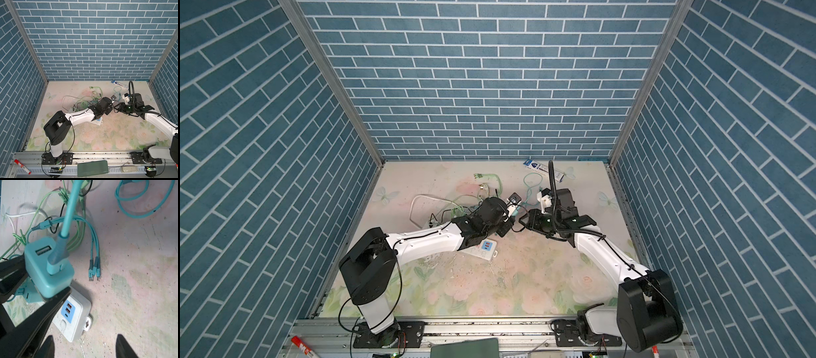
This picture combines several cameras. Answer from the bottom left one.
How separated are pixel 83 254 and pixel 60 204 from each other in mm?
146

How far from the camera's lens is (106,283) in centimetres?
24.7

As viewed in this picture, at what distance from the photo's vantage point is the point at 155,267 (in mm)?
197

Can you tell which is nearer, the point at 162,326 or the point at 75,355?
the point at 162,326

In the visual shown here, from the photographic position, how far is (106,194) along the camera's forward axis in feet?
0.810

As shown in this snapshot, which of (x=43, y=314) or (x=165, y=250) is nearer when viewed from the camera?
(x=43, y=314)

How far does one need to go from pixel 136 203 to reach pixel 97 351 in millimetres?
249

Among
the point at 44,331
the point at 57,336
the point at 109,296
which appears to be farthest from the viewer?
the point at 57,336

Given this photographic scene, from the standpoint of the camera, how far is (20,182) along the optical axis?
47.9 cm

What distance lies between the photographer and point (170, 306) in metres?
0.186

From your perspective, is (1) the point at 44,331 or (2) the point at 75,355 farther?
(2) the point at 75,355

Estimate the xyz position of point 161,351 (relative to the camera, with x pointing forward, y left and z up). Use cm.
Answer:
(19.3, -9.7, -10.3)

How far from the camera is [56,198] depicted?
34.1 centimetres

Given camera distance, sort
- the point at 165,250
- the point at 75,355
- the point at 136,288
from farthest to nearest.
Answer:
1. the point at 75,355
2. the point at 136,288
3. the point at 165,250

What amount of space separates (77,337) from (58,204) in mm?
290

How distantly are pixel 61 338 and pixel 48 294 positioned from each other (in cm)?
26.2

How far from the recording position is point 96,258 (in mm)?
249

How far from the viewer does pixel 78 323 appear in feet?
0.828

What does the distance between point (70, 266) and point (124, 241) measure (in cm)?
14.4

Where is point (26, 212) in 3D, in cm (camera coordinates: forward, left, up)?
(44.2, 20.9, 17.7)

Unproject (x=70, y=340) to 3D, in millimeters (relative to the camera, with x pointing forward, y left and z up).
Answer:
(261, 35, -126)

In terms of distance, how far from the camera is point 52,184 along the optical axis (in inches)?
13.83

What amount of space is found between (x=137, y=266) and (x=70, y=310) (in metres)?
0.141
